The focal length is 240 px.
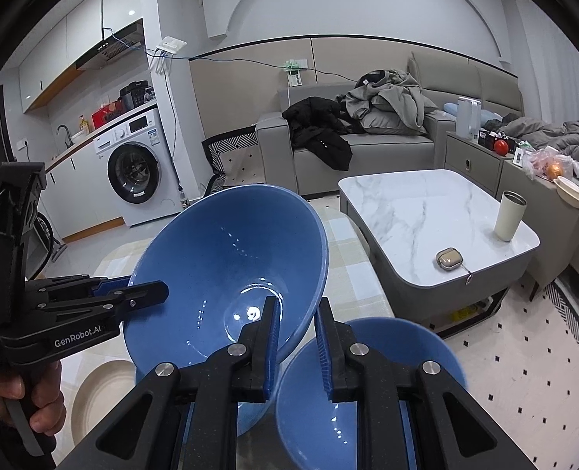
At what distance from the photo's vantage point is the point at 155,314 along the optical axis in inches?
6.82

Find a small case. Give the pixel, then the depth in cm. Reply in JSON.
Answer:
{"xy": [449, 257], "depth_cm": 49.6}

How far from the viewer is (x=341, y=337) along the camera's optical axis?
0.281 ft

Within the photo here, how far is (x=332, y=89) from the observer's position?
1.805m

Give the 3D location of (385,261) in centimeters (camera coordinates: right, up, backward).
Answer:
(24.7, -6.6, -57.7)

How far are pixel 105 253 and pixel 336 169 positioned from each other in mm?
2122

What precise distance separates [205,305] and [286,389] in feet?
0.372

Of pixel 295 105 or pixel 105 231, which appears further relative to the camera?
pixel 105 231

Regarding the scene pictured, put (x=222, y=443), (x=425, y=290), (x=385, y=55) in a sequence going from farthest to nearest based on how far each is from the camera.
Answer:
(x=385, y=55) → (x=425, y=290) → (x=222, y=443)

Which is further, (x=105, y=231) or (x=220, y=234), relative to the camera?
(x=105, y=231)

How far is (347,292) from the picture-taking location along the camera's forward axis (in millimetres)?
387

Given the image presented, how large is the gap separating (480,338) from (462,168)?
3.144 feet

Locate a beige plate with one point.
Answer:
(90, 397)

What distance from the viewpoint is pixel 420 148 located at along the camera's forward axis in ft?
4.730

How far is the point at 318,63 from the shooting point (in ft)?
5.784

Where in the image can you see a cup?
[509,218]

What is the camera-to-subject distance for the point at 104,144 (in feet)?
4.681

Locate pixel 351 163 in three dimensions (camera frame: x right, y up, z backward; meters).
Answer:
(0.413, 0.485, -1.523)

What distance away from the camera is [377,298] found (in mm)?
366

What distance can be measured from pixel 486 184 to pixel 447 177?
0.907 ft

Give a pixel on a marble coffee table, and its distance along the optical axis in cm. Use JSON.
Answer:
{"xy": [420, 210], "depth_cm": 72.2}
